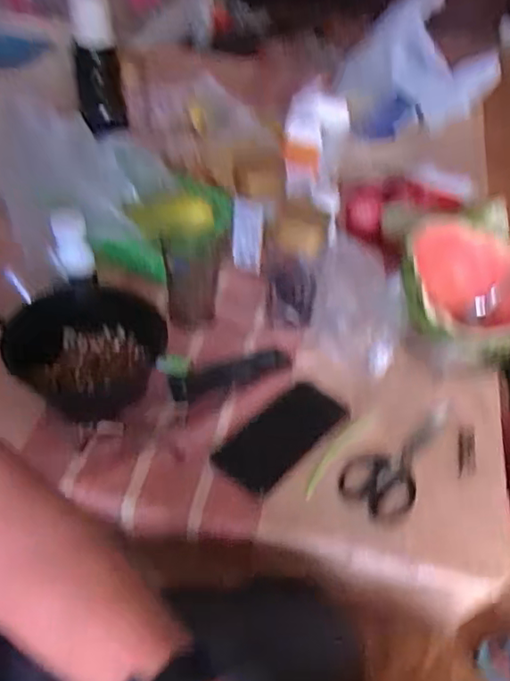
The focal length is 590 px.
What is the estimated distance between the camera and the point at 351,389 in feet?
2.35

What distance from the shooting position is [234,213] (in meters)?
0.78

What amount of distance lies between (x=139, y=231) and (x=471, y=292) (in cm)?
42.4

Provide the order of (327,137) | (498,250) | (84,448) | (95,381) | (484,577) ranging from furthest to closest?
(327,137) > (498,250) > (95,381) > (84,448) > (484,577)

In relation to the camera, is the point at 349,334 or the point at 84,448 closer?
the point at 84,448

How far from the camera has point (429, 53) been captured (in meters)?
1.23

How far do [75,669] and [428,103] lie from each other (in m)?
1.31

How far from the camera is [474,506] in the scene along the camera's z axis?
58.4 centimetres

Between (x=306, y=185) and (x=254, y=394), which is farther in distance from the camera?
(x=306, y=185)

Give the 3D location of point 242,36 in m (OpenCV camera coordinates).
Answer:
(-0.048, -1.115, 2.369)

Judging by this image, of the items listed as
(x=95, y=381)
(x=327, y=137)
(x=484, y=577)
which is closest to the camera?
(x=484, y=577)

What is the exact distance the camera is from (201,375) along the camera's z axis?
0.67 meters

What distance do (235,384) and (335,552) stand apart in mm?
222

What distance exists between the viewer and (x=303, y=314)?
2.410 feet

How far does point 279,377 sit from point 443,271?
0.27 m

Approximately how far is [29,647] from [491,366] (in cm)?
56.3

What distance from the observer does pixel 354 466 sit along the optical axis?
603mm

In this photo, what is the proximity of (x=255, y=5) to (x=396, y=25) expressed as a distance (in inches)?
50.85

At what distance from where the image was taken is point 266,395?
2.194 feet

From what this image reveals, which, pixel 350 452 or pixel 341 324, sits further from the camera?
pixel 341 324

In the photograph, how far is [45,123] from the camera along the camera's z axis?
2.864 ft

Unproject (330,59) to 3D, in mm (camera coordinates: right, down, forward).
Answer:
(232, -847, 1937)

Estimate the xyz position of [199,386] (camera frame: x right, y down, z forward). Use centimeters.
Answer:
(-6.3, 5.5, 66.2)
